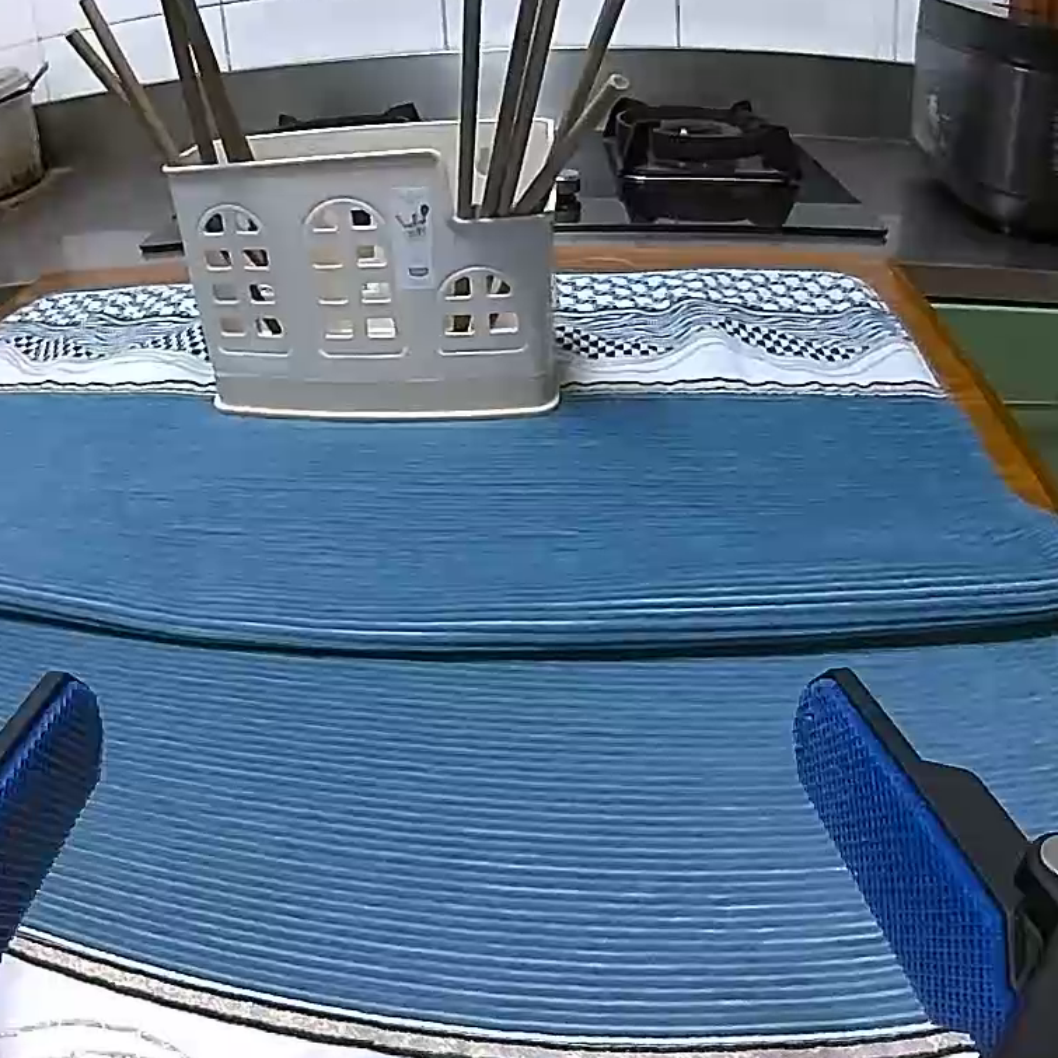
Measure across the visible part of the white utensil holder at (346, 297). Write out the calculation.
Actual size ≈ 18.8 cm
Opposite edges: (192, 280), (552, 265)
Size in the image = √((552 − 192)² + (280 − 265)²) = 360 px
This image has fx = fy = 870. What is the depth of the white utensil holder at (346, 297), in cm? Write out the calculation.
Depth = focal length × actual size ÷ size in the image = 870 × 18.8 ÷ 360 = 45.4 cm
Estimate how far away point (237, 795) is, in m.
0.269
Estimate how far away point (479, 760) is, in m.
0.276
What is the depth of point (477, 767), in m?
0.273
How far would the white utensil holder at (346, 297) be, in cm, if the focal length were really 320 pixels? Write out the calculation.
Depth = focal length × actual size ÷ size in the image = 320 × 18.8 ÷ 360 = 16.7 cm
